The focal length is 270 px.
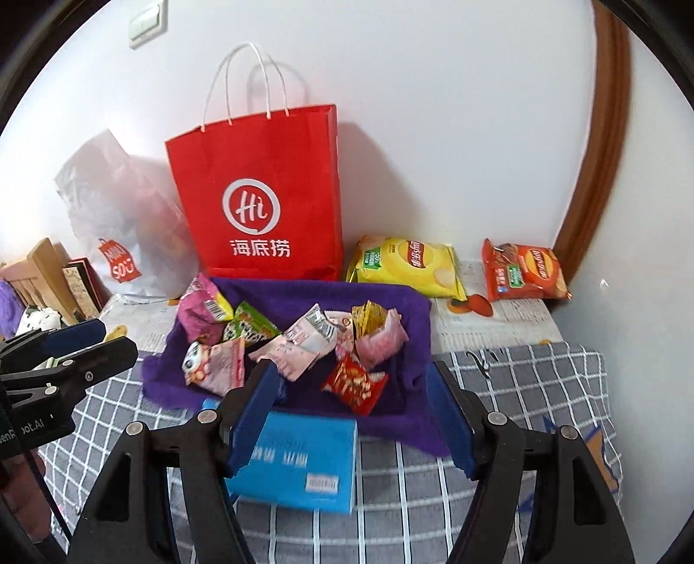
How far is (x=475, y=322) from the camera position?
1.229 feet

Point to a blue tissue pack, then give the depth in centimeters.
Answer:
(299, 460), 18.6 centimeters

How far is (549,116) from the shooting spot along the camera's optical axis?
278 millimetres

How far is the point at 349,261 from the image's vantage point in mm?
466

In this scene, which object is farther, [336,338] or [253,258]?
[253,258]

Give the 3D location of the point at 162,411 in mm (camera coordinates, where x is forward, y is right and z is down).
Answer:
(254, -243, 148)

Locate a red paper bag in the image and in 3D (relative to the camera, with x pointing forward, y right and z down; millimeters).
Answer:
[260, 191], at (303, -114, -130)

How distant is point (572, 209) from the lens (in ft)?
1.24

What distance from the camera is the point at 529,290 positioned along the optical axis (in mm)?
398

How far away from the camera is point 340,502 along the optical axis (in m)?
0.16

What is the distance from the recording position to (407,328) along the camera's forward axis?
0.34 m

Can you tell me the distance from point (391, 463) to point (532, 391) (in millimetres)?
207

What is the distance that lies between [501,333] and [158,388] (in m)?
0.48

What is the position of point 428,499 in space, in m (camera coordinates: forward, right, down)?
(0.200, 0.075, 0.201)

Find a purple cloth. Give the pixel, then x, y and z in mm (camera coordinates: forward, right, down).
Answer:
(408,313), at (360, 76, 24)

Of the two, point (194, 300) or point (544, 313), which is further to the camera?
point (544, 313)

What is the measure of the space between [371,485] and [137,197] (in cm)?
48.6

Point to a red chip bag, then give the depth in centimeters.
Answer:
(523, 271), 40.6 centimeters

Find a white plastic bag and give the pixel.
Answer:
(122, 217)

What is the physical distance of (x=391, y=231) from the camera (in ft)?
1.51

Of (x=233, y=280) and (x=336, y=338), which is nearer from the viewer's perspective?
(x=336, y=338)

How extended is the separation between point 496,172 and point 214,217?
1.476ft

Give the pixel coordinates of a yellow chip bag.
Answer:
[408,265]
